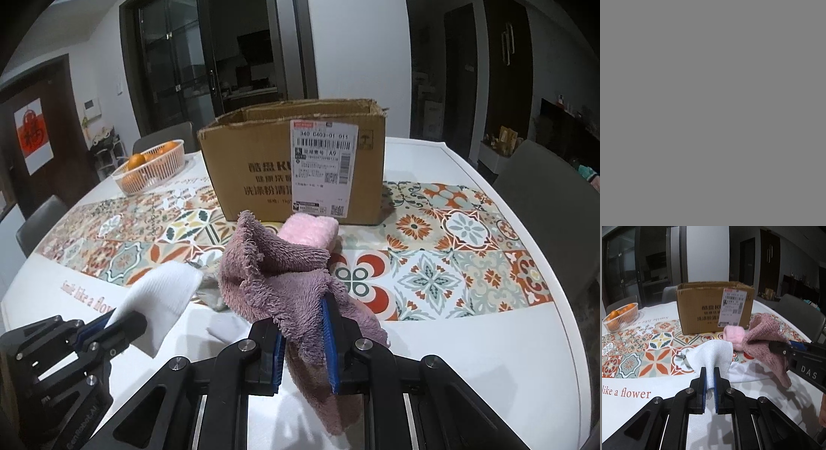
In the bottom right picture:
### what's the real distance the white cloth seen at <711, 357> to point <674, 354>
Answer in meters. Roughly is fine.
Looks like 0.17 meters.

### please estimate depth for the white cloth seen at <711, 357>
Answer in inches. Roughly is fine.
About 5 inches.

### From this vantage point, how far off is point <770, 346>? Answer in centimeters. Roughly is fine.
15 centimeters.

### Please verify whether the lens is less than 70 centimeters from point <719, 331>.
yes

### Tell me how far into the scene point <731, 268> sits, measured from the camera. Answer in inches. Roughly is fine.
It's 121 inches away.

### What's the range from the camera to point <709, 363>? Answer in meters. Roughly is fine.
0.13 meters, roughly.

